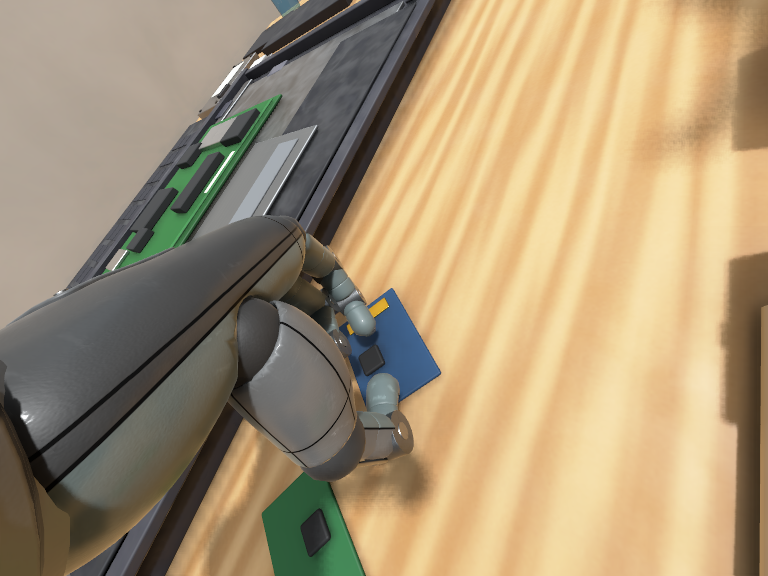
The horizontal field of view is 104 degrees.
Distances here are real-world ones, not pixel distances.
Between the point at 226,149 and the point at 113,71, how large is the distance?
0.759 metres

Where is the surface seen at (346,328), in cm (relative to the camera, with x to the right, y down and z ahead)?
(-2.9, 3.2, 23.5)

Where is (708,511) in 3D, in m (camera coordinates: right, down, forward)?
(0.118, 0.081, 0.109)

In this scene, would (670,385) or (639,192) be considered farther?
(639,192)

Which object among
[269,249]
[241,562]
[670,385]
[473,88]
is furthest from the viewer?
[473,88]

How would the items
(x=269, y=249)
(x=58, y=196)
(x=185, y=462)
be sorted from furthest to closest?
1. (x=58, y=196)
2. (x=269, y=249)
3. (x=185, y=462)

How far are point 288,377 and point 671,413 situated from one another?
15.5cm

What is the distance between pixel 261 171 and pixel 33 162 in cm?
87.0

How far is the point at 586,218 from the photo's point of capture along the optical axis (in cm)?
18.1

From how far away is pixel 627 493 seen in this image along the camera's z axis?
0.121 meters

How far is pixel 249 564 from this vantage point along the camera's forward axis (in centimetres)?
19.0

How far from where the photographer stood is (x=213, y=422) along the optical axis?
6.9 centimetres

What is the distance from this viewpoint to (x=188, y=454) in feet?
0.205

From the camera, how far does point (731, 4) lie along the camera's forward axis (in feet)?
0.646

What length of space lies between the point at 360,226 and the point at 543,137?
165 mm

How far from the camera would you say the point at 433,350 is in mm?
193

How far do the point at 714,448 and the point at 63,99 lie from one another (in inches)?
52.06

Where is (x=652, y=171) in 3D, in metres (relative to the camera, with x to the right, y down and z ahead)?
(0.155, -0.067, 0.174)

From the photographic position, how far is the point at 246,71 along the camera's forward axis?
0.693 m

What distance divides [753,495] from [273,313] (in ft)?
0.578

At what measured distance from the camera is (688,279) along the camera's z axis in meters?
0.143
